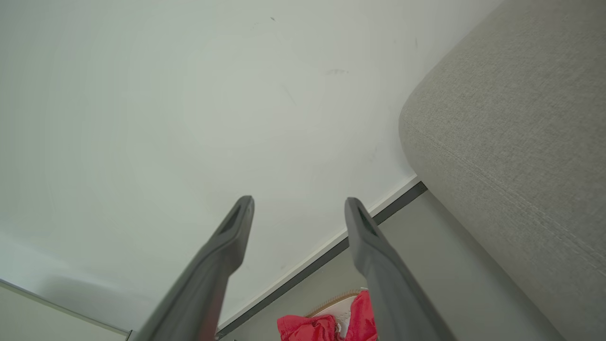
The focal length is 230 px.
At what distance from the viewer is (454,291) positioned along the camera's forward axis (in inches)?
18.75

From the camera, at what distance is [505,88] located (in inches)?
9.16

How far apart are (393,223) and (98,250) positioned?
0.960 meters

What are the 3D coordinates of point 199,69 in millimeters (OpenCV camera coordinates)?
(-219, -255, 487)

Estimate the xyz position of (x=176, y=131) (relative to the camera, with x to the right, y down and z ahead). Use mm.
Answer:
(-303, -138, 555)

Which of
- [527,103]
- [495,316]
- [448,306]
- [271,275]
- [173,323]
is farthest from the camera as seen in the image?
[271,275]

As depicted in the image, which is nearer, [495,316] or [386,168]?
[495,316]

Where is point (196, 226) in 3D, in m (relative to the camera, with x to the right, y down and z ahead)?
(-0.324, 0.116, 0.709)

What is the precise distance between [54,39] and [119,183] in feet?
1.135

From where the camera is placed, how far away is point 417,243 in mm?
605

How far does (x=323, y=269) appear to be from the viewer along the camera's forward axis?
81.2cm

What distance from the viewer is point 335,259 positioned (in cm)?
79.3

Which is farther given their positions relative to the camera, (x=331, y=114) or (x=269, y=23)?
(x=331, y=114)

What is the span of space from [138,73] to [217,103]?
0.174 m

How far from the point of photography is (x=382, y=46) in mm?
479

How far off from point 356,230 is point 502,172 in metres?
0.213

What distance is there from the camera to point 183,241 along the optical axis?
0.739m

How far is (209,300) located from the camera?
0.067m

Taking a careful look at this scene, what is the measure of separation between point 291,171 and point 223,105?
23.1cm

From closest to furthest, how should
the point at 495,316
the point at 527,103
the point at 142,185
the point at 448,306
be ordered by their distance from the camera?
the point at 527,103 → the point at 495,316 → the point at 448,306 → the point at 142,185

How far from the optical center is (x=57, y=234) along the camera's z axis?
694 mm

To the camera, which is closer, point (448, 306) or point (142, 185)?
point (448, 306)

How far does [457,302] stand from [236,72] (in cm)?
67.2
